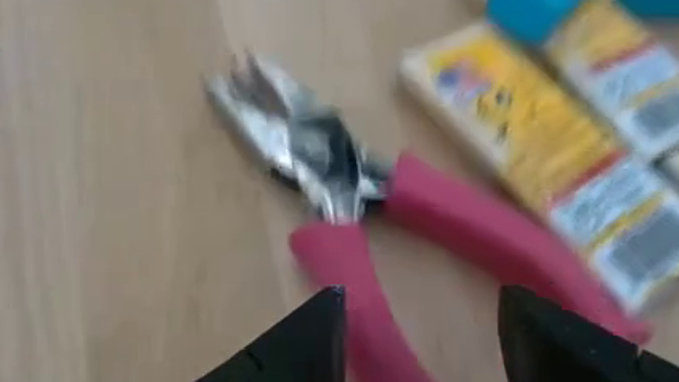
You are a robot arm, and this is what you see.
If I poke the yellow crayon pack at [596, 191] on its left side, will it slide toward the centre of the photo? no
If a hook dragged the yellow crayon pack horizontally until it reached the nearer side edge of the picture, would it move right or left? right
